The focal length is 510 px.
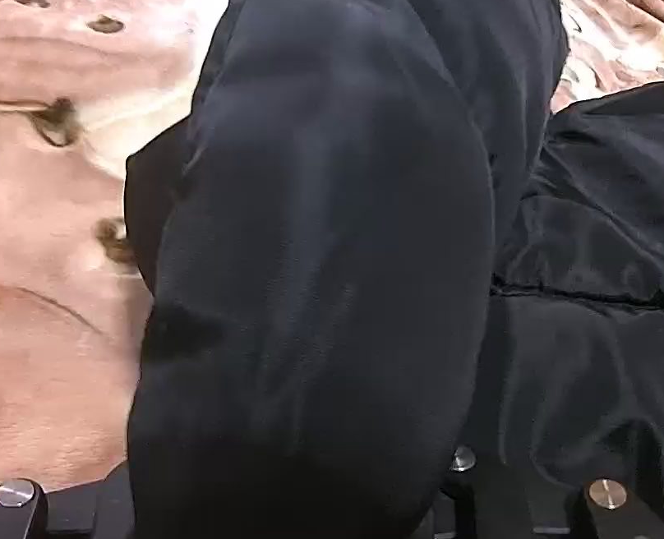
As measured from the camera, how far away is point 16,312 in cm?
19.8

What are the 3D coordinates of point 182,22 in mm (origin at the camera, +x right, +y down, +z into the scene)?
(-107, -176, 322)

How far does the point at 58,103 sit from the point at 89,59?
0.145 feet

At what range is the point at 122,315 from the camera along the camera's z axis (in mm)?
219

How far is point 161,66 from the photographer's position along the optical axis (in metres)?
0.299

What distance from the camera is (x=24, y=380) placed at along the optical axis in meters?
0.185

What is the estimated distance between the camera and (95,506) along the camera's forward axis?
0.236 feet

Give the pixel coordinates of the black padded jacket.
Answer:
[648,270]

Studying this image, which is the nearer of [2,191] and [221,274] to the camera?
[221,274]

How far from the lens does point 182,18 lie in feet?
1.062

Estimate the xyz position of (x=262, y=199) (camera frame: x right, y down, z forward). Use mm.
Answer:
(-10, -10, 73)

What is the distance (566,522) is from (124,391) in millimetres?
184

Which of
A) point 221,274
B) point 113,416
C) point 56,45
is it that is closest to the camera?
point 221,274

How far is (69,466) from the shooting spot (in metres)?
0.176

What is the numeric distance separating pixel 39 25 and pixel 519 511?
0.371m

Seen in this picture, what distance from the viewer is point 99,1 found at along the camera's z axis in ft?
0.987

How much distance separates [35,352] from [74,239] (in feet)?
0.205

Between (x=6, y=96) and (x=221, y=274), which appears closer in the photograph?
(x=221, y=274)
